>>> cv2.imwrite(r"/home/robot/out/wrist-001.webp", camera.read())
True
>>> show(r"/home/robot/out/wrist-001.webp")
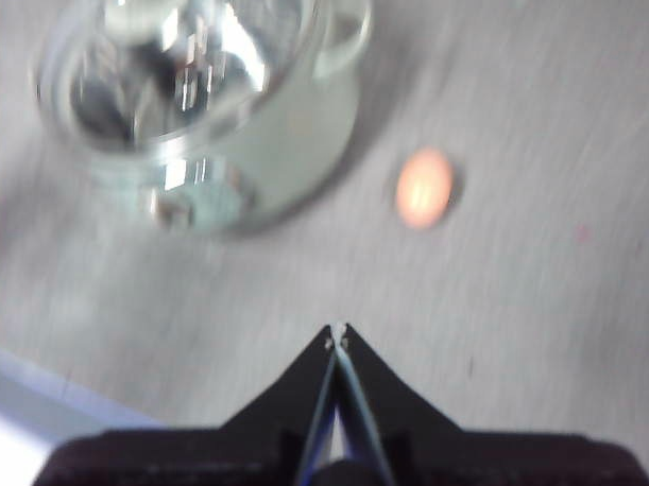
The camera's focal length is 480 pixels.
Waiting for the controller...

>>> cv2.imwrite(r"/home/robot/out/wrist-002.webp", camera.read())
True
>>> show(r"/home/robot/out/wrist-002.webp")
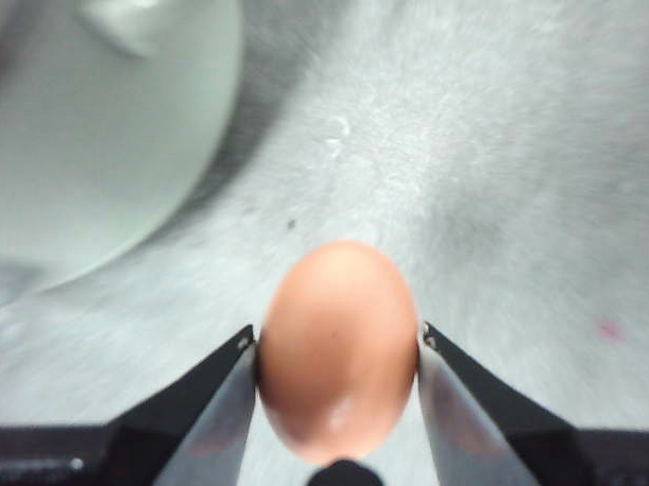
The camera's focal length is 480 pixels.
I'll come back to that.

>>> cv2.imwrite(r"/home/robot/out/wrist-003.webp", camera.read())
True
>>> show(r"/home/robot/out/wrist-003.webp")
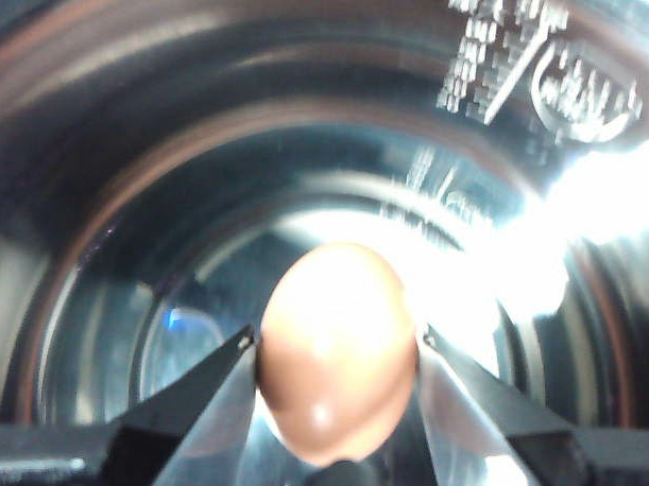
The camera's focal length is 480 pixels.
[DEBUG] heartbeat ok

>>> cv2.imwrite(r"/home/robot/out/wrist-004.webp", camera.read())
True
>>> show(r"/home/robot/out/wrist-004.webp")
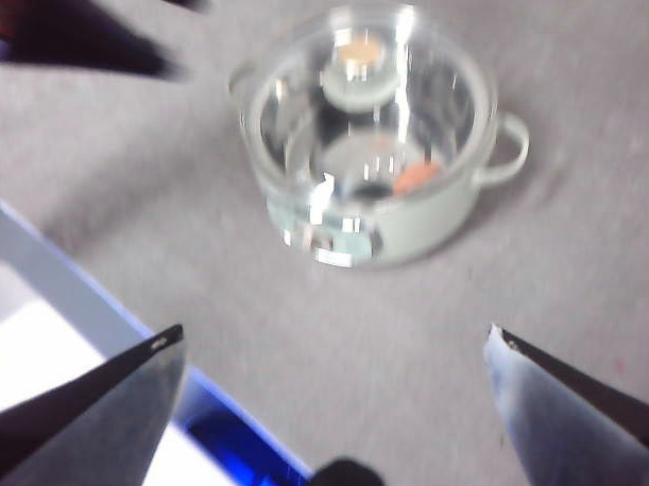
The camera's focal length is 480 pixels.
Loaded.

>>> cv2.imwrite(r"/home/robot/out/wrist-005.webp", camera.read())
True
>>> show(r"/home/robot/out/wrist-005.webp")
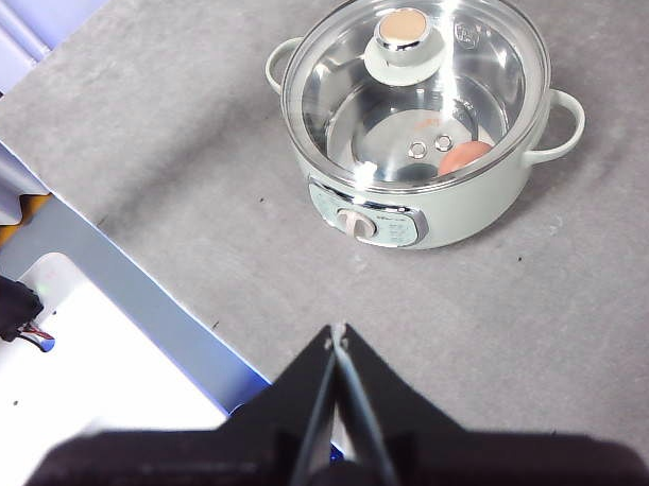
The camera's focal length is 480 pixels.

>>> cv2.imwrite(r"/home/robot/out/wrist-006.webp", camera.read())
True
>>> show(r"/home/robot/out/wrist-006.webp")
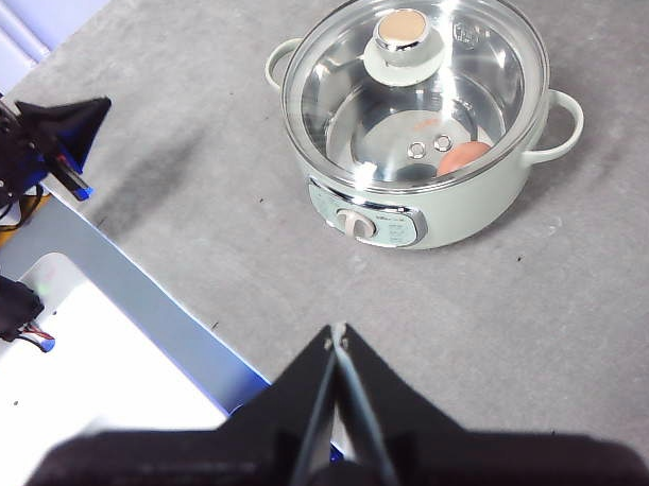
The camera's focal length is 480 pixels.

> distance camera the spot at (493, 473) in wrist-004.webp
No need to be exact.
42cm
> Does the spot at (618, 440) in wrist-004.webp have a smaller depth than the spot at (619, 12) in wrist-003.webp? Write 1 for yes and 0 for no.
1
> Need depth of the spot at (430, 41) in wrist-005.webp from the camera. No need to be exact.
38cm
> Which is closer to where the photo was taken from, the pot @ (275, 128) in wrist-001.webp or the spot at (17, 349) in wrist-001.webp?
the pot @ (275, 128) in wrist-001.webp
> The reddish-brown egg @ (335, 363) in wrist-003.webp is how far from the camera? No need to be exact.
11cm
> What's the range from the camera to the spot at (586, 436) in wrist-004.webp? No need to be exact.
9cm
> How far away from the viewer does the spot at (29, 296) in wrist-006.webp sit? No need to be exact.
57cm
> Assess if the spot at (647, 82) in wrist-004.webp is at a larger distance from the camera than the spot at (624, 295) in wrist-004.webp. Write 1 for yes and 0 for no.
1
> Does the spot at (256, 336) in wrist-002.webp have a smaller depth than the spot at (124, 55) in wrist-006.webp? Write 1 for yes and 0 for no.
1
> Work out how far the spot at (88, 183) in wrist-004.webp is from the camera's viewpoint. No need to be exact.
62cm
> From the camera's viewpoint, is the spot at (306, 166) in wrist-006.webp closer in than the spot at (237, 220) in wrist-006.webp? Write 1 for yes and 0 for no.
1
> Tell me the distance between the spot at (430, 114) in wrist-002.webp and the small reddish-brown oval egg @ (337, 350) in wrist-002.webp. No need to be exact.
17cm
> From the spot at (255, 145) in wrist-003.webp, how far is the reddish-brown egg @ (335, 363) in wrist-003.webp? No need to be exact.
10cm
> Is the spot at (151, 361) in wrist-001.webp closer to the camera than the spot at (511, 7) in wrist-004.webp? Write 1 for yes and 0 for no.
1
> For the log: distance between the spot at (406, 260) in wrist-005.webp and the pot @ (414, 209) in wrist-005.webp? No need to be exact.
12cm
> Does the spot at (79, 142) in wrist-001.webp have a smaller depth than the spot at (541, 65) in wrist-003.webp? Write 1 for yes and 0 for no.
0
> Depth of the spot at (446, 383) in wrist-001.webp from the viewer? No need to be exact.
34cm
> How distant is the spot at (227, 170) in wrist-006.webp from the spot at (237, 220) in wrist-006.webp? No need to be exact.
7cm
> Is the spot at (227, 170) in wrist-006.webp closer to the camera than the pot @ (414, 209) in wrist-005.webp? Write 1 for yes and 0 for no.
0
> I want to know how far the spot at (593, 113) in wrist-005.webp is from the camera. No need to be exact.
53cm
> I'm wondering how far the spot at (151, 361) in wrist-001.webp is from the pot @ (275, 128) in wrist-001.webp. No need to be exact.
23cm
